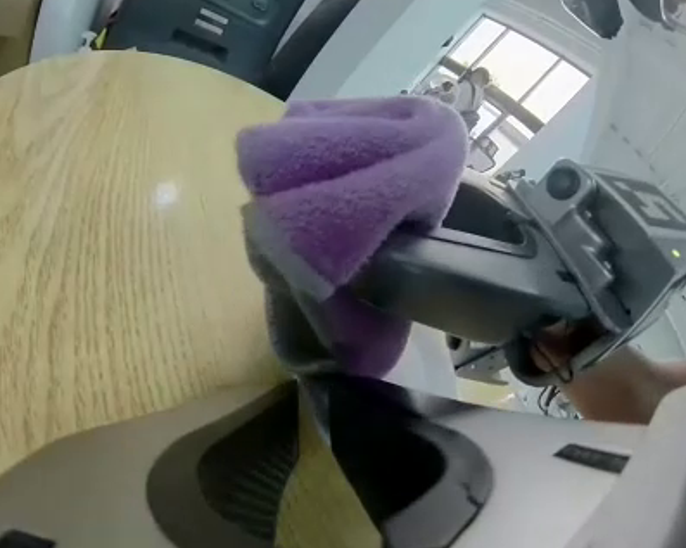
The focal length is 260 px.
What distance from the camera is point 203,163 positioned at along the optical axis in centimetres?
15.4

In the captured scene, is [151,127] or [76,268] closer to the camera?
[76,268]

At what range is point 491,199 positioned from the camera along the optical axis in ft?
0.422

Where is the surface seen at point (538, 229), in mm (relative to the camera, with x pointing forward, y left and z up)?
(116, -99, 21)

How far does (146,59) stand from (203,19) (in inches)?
27.11

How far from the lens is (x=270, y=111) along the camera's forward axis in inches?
11.97

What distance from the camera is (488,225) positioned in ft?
0.430

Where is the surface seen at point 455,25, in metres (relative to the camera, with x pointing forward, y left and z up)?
(0.566, -0.369, 0.750)

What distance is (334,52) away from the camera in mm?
664

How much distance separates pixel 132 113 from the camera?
12.5cm

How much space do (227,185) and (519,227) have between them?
0.176 meters

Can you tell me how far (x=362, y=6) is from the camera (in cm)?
58.0

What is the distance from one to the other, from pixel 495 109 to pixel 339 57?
5167 millimetres

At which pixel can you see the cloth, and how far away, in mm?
(353,194), 57 mm

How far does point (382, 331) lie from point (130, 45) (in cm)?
103.2

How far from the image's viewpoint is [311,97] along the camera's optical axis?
73.3 centimetres

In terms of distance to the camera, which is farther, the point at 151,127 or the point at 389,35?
the point at 389,35

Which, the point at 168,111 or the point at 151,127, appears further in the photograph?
the point at 168,111
